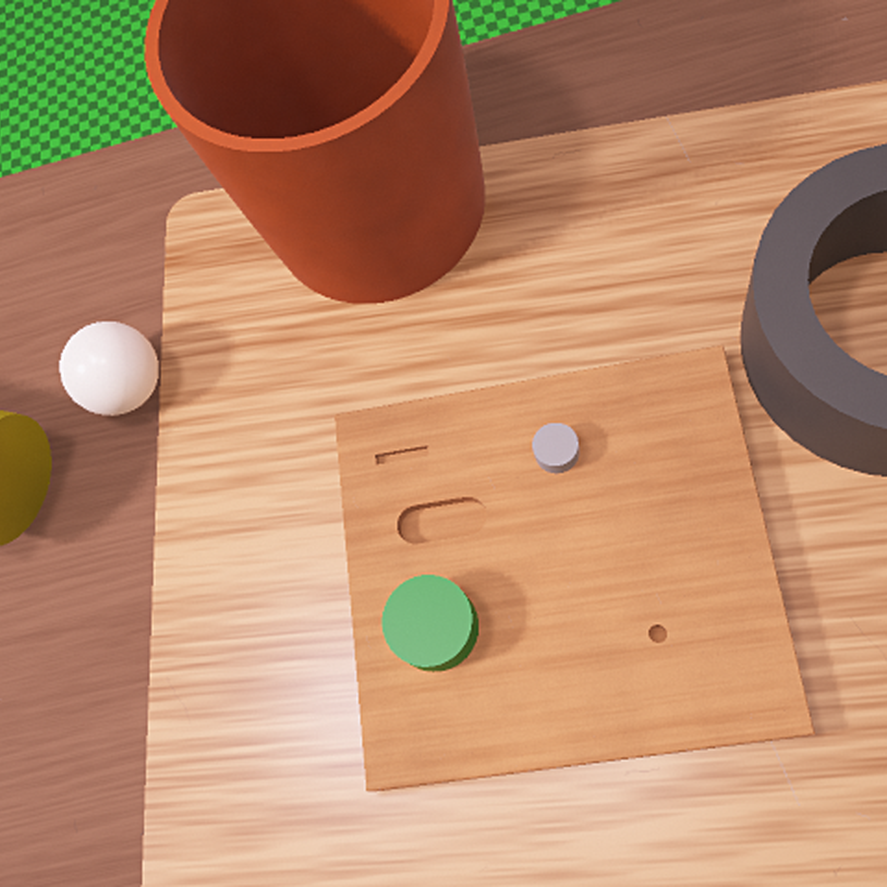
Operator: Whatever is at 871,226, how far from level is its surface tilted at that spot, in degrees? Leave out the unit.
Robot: 90
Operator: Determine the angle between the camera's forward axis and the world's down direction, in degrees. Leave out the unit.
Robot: 22
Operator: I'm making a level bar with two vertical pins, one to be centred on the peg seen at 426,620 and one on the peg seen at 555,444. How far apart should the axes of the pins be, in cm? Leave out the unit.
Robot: 8
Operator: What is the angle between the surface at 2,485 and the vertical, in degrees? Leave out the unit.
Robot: 0
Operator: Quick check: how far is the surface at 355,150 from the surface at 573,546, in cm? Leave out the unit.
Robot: 16
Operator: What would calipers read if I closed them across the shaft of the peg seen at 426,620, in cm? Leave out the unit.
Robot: 3
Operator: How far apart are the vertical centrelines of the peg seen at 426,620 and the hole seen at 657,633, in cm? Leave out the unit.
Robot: 8
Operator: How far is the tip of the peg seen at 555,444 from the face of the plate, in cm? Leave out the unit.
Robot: 1
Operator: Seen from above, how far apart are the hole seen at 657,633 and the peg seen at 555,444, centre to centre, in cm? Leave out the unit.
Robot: 8
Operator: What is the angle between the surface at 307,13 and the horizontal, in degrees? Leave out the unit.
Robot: 88
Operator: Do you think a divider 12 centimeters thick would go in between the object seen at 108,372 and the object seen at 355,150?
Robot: no
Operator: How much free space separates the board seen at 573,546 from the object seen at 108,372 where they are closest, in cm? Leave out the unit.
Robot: 8
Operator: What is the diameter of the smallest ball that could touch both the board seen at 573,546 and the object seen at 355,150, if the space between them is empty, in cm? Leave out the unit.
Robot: 5
